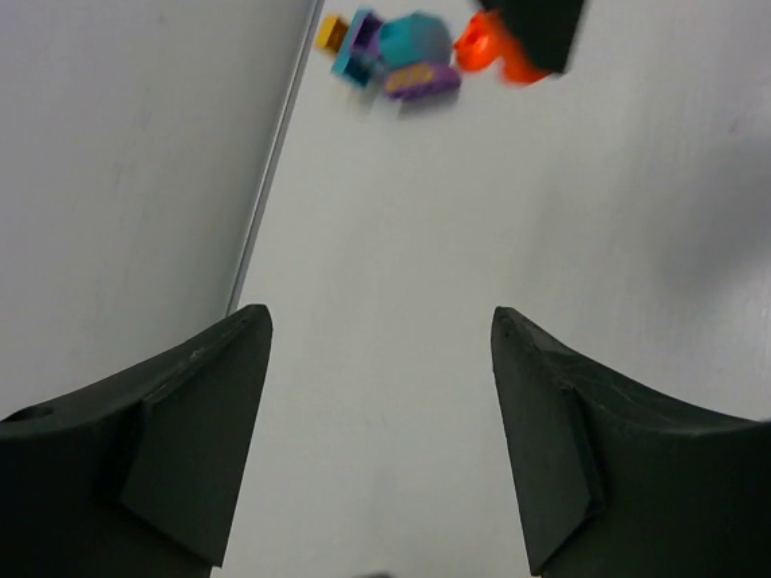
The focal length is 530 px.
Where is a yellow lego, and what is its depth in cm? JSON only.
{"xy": [333, 28], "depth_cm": 47.2}
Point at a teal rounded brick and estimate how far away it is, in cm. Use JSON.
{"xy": [414, 38], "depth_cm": 41.2}
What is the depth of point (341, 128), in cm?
52.5
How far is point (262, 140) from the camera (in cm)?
64.0
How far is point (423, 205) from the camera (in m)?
0.428
